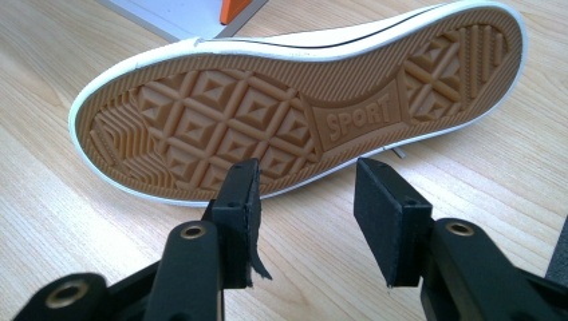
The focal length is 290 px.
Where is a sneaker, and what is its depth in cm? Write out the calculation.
Pixel: (304, 100)
Edge pixels: (72, 139), (517, 77)
Apparent size = sqrt((517 - 72)^2 + (139 - 77)^2) = 449 px
True size: about 24.9 cm
Depth = focal length * true size / apparent size = 290 * 24.9 / 449 = 16.1 cm
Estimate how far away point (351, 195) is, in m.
0.186
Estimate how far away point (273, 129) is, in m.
0.154
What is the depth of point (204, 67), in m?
0.137
